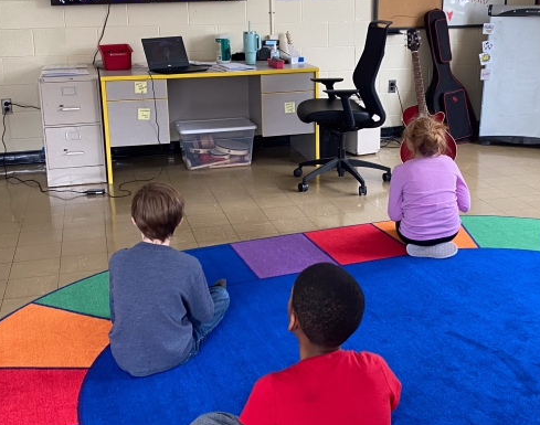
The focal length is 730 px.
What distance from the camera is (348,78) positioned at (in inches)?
245

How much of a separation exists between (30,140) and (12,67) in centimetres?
56

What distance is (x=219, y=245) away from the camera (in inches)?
156

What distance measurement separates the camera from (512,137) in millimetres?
6152

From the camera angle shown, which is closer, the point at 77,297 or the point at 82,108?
the point at 77,297

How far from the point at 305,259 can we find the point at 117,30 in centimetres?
286

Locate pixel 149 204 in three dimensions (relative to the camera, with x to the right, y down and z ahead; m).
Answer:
(-0.41, -0.03, 2.56)

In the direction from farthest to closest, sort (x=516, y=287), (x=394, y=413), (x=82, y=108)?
(x=82, y=108), (x=516, y=287), (x=394, y=413)

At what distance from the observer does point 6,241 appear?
420 cm

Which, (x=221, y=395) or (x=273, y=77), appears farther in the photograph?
(x=273, y=77)

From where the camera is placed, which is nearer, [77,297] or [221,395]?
[221,395]

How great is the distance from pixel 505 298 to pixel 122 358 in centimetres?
164

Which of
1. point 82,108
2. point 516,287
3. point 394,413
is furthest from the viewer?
point 82,108

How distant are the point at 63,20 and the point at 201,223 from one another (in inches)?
87.0

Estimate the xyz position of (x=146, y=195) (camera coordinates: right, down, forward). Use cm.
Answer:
(-43, -6, 259)

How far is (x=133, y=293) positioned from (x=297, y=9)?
3964 mm

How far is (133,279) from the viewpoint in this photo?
8.35 ft

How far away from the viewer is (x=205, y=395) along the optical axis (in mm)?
2524

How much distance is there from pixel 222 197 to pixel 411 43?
172 cm

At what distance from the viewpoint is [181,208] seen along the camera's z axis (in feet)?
8.67

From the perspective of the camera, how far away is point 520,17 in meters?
5.96

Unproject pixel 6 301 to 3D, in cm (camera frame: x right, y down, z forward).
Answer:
(-118, 40, 339)

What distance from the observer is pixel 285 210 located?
4.55 m
